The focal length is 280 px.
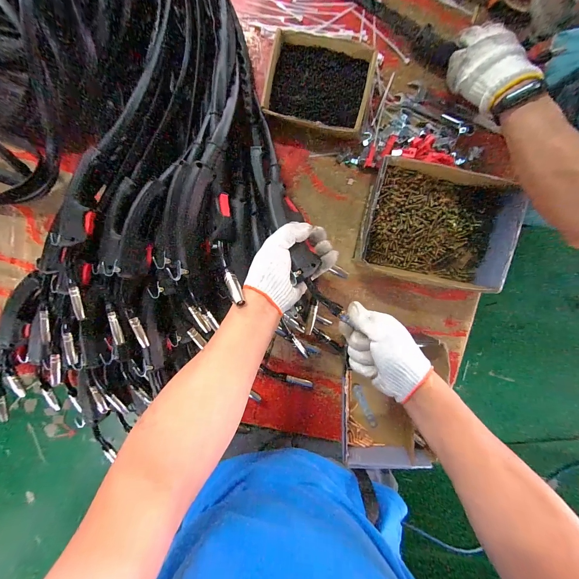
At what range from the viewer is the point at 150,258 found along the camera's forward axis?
465mm

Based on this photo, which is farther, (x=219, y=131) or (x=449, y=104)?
(x=449, y=104)

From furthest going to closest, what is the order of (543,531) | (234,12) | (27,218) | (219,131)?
(27,218) → (234,12) → (219,131) → (543,531)

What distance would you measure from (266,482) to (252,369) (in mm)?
196

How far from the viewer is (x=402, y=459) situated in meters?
0.550

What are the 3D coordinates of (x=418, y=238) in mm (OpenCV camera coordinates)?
(241, -95, 530)

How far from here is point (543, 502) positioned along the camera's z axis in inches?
10.75

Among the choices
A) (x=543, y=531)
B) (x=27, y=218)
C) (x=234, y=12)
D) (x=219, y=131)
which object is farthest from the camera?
(x=27, y=218)

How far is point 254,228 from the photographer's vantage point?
473 mm

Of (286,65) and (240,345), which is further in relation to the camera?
(286,65)

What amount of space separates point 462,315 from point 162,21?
0.729 meters

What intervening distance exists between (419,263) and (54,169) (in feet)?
2.278

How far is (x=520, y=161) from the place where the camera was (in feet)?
1.385

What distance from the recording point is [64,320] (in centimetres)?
49.4

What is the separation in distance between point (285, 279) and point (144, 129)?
344 mm

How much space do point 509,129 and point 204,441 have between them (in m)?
0.585

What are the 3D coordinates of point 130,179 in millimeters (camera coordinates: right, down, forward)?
(-266, -184, 473)

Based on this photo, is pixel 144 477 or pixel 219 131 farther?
pixel 219 131

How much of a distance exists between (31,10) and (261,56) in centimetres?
34.1

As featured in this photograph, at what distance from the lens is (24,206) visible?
1.819 feet

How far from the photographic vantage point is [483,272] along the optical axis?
0.518 metres

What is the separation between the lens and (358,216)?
21.71 inches

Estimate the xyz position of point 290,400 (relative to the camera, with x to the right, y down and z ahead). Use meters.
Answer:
(0.001, 0.229, 0.582)
